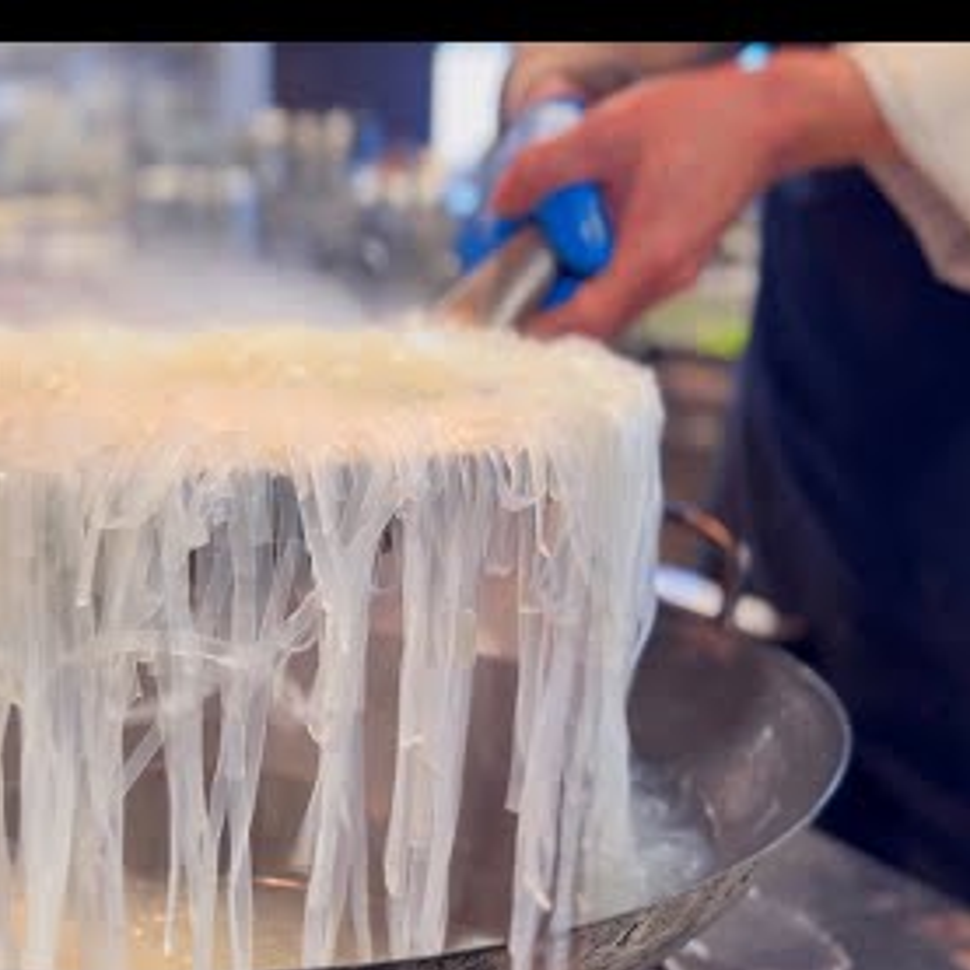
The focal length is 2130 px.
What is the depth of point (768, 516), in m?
1.127
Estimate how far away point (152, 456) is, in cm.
67.0
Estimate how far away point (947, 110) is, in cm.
86.4
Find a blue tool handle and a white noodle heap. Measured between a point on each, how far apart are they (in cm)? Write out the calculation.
Blue tool handle: pixel (551, 215), depth: about 87.8 cm
White noodle heap: pixel (190, 628), depth: about 67.3 cm
Offset in the image plane: about 21.8 cm
Depth offset = 87.8 - 67.3 = 20.5 cm
Straight-line distance = sqrt(offset in the image plane^2 + depth offset^2) = sqrt(21.8^2 + 20.5^2) = 29.9 cm
